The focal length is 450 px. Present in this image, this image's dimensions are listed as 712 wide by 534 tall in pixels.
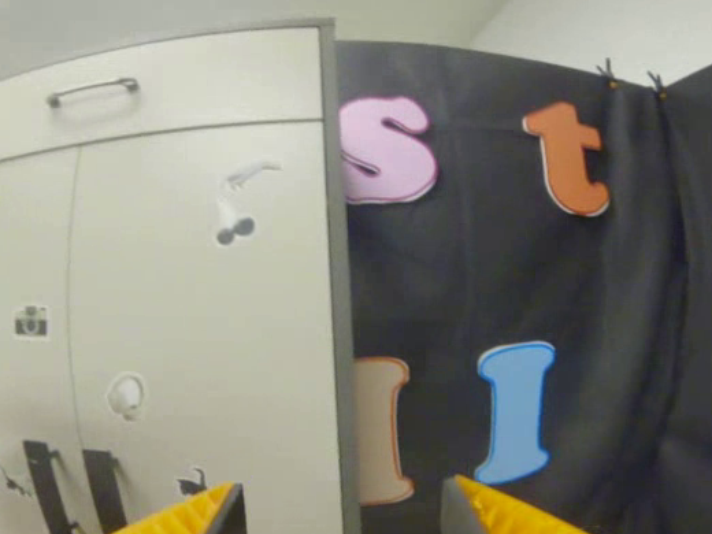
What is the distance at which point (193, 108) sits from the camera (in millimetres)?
412

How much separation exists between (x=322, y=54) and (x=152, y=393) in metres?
0.434

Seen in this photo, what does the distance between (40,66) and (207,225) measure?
1.197 ft

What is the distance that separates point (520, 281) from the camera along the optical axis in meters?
0.722

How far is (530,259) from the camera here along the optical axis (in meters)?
0.726

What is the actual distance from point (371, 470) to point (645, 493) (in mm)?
612

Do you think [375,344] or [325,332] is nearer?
[325,332]

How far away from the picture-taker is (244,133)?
0.408 metres

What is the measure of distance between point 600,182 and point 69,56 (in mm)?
902

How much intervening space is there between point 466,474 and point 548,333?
0.320 meters

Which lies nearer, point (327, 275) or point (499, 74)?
point (327, 275)

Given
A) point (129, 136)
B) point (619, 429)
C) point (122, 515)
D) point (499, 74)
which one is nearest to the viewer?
point (122, 515)

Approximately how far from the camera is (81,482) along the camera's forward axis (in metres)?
0.330

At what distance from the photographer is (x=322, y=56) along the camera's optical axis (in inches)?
17.32

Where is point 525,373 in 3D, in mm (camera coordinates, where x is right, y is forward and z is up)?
(294, 704, -202)

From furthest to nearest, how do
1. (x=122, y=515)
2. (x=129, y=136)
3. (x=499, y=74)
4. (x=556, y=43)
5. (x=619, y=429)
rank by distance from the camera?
1. (x=556, y=43)
2. (x=499, y=74)
3. (x=619, y=429)
4. (x=129, y=136)
5. (x=122, y=515)

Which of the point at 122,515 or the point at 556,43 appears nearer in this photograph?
the point at 122,515

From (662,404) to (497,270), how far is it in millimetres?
462

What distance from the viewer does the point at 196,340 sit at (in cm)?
36.6

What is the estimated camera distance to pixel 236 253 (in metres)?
0.382

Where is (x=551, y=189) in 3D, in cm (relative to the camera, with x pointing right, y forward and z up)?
(35.7, 74.6, 16.6)

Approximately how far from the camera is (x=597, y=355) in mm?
703

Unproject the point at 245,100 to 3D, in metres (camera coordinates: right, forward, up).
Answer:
(-0.111, 0.419, 0.197)
